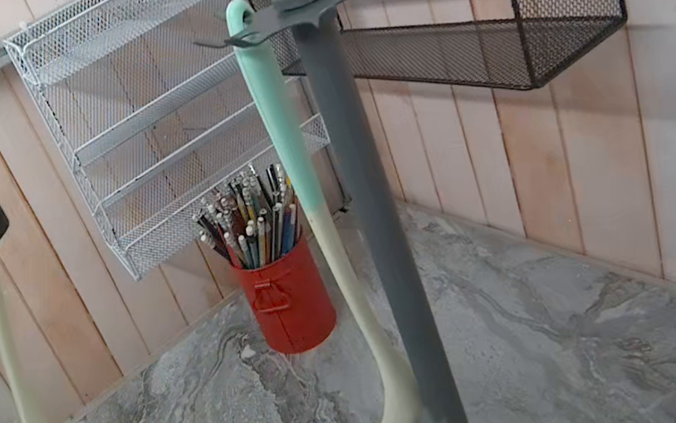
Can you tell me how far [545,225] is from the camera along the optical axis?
2.423ft

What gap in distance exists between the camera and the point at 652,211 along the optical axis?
64.2cm

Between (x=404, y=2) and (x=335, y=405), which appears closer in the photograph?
(x=335, y=405)

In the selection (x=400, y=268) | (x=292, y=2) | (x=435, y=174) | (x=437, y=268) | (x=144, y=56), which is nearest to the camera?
(x=292, y=2)

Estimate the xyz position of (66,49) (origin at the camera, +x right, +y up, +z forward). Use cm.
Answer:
(-31.2, 17.3, 57.5)

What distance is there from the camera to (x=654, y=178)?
2.038 feet

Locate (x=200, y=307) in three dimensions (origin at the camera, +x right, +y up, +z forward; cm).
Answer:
(-20.9, -13.3, 82.9)

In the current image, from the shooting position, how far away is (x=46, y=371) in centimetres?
70.4

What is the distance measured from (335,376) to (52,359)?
37.8cm

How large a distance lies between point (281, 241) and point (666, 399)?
12.99 inches

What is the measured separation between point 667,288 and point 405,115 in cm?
32.7

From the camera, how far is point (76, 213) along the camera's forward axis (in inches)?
26.98

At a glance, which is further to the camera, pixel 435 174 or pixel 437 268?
pixel 435 174

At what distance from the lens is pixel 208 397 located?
0.668m

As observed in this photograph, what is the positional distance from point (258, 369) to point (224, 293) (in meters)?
0.197

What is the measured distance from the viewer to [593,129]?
0.633m

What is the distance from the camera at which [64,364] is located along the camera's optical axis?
2.350 ft

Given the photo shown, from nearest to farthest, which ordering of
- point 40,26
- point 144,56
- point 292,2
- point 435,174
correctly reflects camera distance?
point 292,2 → point 40,26 → point 144,56 → point 435,174

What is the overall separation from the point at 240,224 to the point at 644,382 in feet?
1.198

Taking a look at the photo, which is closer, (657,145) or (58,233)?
(657,145)

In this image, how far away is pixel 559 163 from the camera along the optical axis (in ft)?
2.236

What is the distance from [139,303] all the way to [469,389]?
1.407 ft

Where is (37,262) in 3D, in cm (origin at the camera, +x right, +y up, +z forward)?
(-39.0, -6.6, 66.7)
